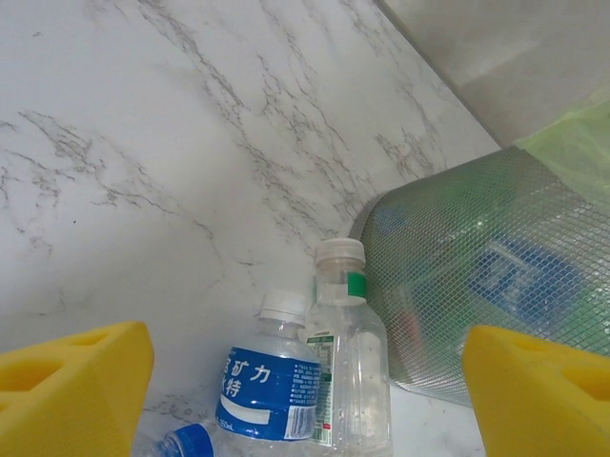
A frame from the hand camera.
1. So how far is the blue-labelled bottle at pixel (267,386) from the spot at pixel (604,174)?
21.3 centimeters
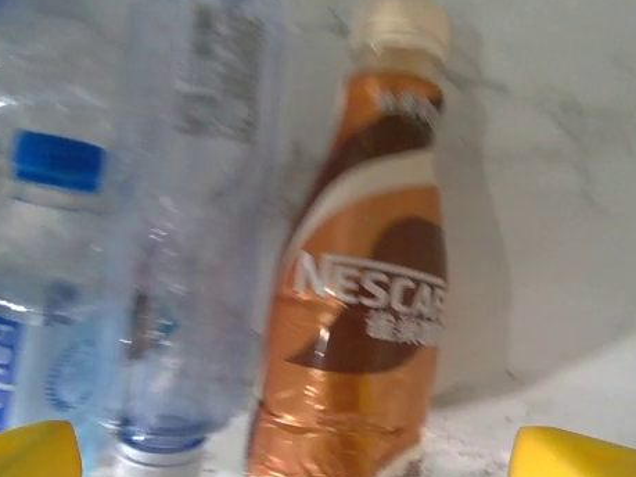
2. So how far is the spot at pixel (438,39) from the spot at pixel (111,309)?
14.9 centimeters
